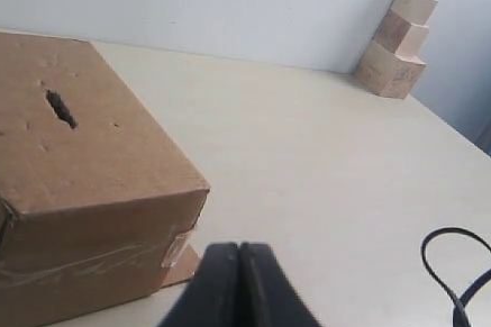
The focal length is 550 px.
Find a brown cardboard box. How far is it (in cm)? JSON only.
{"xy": [58, 200], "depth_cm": 29.2}
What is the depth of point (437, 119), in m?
1.046
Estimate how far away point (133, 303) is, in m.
0.392
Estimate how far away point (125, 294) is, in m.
0.379
